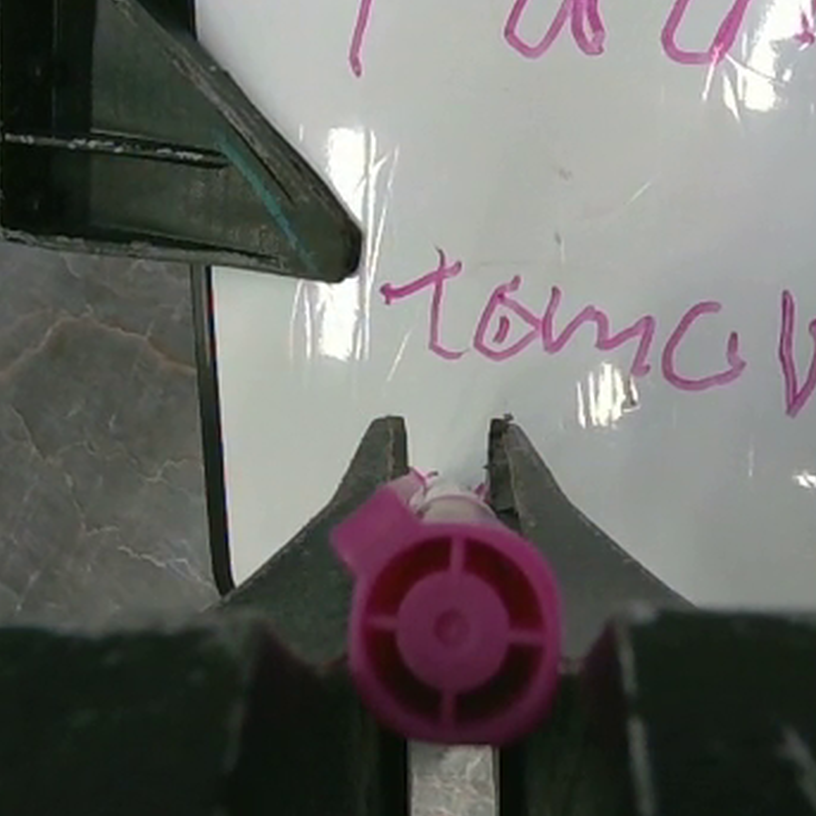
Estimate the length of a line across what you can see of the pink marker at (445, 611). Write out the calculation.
Physical size ≈ 1.4 cm
Edge pixels: (350, 625), (558, 596)
Apparent size = √((558 − 350)² + (625 − 596)²) = 210 px
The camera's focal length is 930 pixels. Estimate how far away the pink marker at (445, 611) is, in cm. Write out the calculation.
Depth = focal length × physical size ÷ apparent size = 930 × 1.4 ÷ 210 = 6.2 cm
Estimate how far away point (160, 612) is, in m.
0.31
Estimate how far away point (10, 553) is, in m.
0.34
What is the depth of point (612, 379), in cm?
19.7
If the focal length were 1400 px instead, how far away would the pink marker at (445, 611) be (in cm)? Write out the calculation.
Depth = focal length × physical size ÷ apparent size = 1400 × 1.4 ÷ 210 = 9.3 cm
